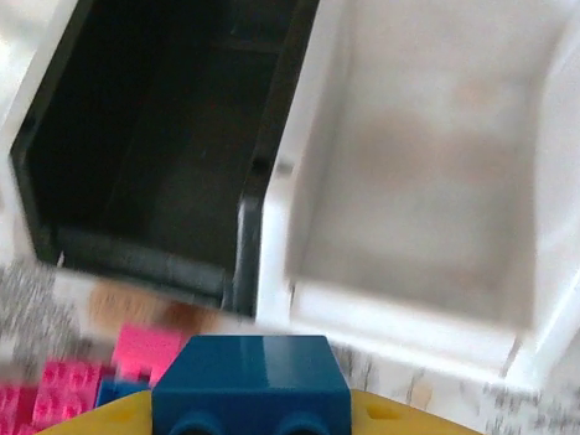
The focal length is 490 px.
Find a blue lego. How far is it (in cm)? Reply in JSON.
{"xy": [253, 409], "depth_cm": 7.5}
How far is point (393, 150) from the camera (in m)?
0.27
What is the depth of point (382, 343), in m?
0.21
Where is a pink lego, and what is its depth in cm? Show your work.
Position in the image: (145, 351)
Edge pixels: (140, 380), (155, 329)
Size in the image = √((155 − 140)² + (380 − 329)²) = 53 px
Physical size ≈ 2.7 cm
Depth = focal length × physical size ÷ size in the image = 490 × 2.7 ÷ 53 = 25.0 cm
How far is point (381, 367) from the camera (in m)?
0.23
